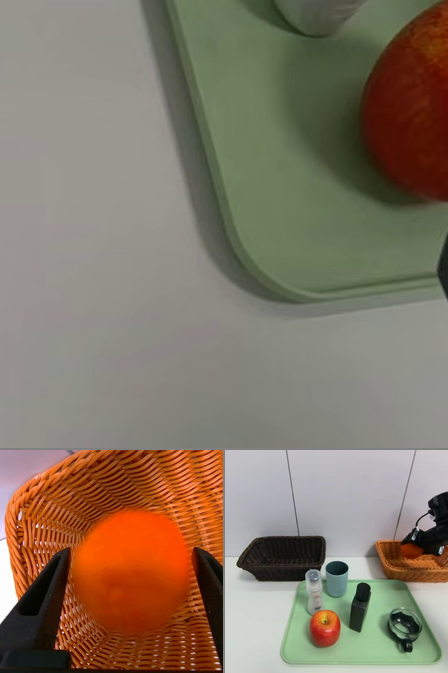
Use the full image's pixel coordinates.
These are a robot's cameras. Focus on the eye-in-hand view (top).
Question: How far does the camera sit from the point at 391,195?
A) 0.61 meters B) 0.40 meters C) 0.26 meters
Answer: B

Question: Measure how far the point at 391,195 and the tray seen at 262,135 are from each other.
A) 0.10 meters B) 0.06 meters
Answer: B

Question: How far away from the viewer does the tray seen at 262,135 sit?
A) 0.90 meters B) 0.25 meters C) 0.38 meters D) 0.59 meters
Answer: C

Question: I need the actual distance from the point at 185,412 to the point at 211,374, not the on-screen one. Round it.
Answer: 0.02 meters

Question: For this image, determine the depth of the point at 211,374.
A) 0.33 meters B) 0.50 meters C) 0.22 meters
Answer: A

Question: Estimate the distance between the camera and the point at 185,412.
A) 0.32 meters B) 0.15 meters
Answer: A

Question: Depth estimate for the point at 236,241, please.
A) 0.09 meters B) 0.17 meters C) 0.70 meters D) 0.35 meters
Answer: D

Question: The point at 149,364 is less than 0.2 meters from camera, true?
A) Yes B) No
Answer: B

